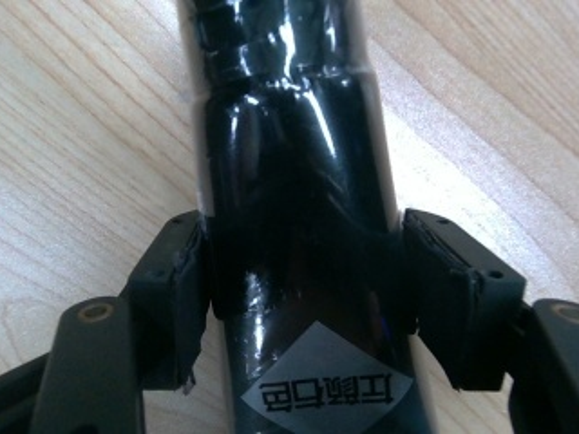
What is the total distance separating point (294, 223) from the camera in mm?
74

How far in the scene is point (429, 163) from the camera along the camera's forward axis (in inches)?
4.30

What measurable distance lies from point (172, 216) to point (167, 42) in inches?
1.84

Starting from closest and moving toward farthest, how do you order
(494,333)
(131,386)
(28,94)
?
1. (131,386)
2. (494,333)
3. (28,94)

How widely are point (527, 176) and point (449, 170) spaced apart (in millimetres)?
22

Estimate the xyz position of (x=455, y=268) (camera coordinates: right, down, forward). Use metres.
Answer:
(0.031, 0.010, 0.074)

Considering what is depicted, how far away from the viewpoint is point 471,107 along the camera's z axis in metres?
0.109

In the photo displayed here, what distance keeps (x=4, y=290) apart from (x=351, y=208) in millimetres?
100

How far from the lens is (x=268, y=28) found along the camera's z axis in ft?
0.227

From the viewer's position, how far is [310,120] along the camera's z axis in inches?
2.80

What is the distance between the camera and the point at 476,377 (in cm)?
7.5

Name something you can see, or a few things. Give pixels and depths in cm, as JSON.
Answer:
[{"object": "long black packet", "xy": [294, 181], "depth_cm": 7.2}]

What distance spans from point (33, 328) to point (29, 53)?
0.076m

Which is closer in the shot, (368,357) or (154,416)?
(368,357)

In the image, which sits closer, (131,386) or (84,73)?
(131,386)

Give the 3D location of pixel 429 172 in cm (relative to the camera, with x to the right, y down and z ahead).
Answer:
(3.8, -1.2, 10.9)

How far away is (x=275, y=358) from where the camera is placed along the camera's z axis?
0.251ft

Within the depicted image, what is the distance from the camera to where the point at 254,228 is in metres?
0.075
